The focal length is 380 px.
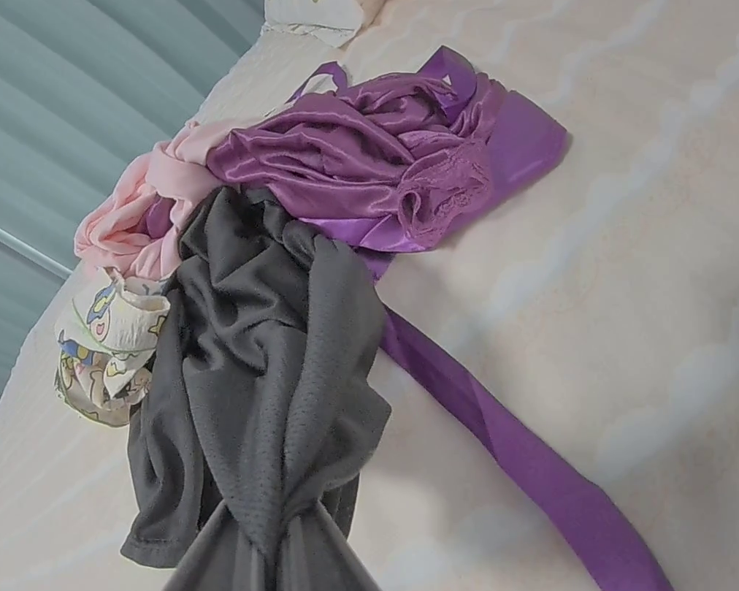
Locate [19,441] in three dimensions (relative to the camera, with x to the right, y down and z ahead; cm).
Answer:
(-71.1, 32.0, 53.8)

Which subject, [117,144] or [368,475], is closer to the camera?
[368,475]

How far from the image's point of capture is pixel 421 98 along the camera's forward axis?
211 millimetres

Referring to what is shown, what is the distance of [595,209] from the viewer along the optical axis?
0.160m

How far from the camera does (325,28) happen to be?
526 millimetres

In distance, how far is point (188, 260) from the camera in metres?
0.243

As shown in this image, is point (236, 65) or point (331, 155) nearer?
point (331, 155)

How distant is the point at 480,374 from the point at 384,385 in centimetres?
4.5

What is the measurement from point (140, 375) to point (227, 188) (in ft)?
0.498

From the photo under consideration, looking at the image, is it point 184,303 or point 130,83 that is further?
point 130,83

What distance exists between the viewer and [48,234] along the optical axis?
128.5 centimetres

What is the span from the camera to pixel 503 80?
0.234 metres

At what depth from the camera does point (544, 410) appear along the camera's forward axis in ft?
0.441

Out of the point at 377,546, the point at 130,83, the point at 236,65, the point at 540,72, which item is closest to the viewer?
the point at 377,546

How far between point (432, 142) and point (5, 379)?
285.1cm

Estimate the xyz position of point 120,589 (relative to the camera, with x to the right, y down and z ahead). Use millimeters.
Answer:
(-164, 218, 189)

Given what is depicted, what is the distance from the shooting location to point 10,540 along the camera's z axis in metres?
0.336

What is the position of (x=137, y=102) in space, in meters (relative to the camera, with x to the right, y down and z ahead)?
(-0.826, -0.744, 1.142)

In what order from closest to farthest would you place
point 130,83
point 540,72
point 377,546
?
point 377,546 < point 540,72 < point 130,83

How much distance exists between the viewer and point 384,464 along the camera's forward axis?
158 mm

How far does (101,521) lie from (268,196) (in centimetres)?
31.1

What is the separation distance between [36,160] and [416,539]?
1.752 meters

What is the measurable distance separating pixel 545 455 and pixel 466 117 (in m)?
0.171
